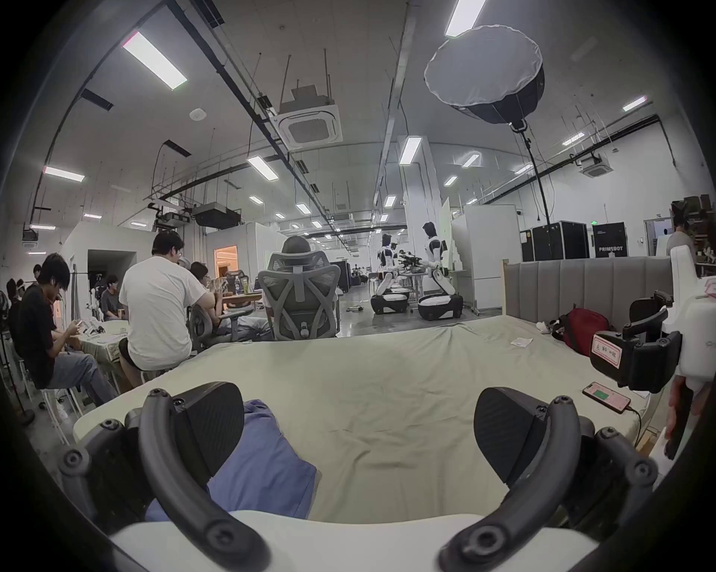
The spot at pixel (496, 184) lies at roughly 6.81 m from the camera.
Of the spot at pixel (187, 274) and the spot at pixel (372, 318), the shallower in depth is the spot at pixel (187, 274).
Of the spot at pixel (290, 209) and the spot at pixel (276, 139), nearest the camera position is the spot at pixel (276, 139).
